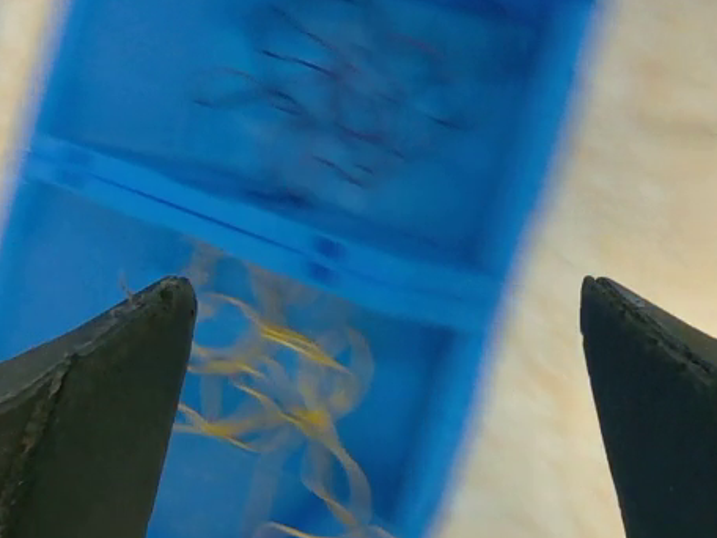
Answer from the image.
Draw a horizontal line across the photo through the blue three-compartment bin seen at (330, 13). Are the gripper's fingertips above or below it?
The gripper's fingertips appear below the blue three-compartment bin seen at (330, 13) in the photo.
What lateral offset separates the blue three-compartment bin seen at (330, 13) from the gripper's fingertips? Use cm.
About 3.2 cm to the left.
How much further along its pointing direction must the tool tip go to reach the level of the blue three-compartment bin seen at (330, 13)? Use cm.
25.9 cm or so.
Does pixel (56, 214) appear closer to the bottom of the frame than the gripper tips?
No.
